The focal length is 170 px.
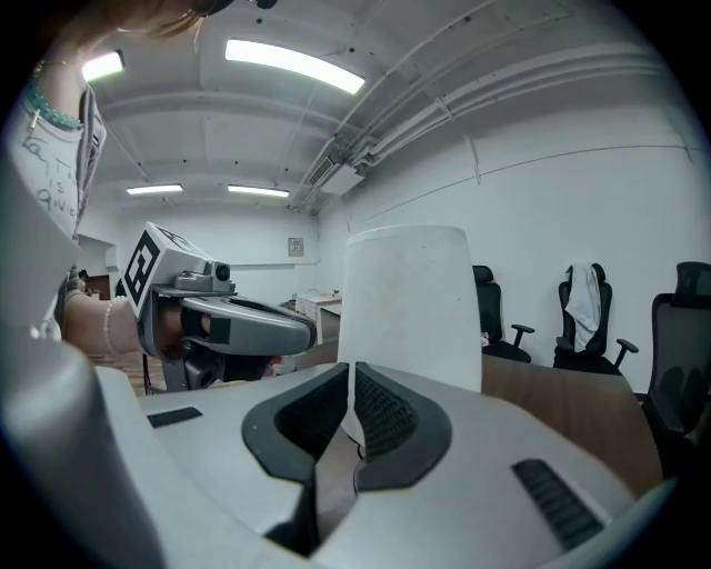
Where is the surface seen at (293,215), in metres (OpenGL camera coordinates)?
(-1.820, 2.000, -4.624)

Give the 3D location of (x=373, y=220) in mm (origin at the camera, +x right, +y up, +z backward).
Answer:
(335, 1124, -2935)

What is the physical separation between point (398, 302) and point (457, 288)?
0.042 m

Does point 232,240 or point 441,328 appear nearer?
point 441,328

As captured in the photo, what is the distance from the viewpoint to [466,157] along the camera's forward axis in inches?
58.83

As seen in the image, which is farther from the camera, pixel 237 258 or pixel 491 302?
pixel 237 258

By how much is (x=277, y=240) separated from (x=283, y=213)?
0.829 meters

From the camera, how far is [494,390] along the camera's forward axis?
35.8cm

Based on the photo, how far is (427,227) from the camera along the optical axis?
4.06 inches

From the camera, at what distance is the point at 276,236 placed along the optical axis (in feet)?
14.311

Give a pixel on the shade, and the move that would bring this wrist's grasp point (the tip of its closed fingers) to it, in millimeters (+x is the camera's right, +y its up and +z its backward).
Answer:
(409, 300), offset (41, 42, 4)

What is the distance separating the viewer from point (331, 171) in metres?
2.673

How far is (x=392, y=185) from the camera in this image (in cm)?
250.2

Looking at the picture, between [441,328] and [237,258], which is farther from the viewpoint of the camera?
[237,258]

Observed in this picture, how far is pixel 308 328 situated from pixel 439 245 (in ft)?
0.354

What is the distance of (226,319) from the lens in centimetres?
9.3

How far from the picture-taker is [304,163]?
3.010m

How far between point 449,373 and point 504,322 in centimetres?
191.4
